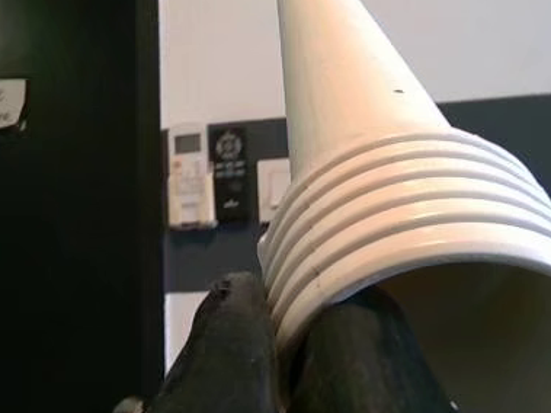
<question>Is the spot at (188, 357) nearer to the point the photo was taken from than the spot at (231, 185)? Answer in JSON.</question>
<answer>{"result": true}</answer>
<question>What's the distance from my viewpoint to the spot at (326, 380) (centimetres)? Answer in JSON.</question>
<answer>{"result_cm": 6.4}</answer>
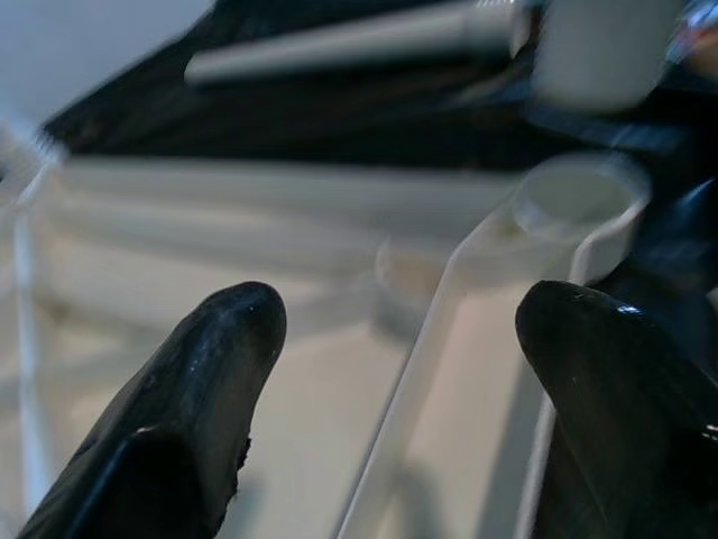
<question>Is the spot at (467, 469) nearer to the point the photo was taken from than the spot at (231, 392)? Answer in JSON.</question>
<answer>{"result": false}</answer>
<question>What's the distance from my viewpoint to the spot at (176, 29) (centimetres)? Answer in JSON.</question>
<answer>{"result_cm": 80.7}</answer>
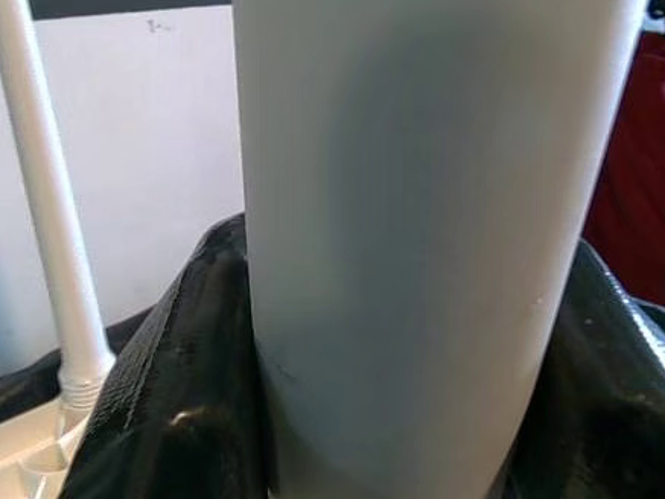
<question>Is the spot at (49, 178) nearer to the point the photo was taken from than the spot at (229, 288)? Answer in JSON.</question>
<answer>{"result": false}</answer>
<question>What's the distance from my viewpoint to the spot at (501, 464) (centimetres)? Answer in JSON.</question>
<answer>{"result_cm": 7.1}</answer>
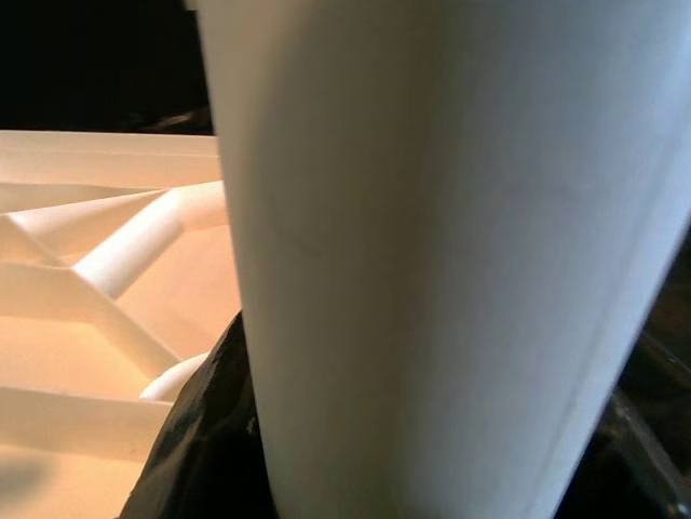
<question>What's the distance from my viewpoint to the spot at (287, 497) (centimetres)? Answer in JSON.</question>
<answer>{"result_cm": 6.1}</answer>
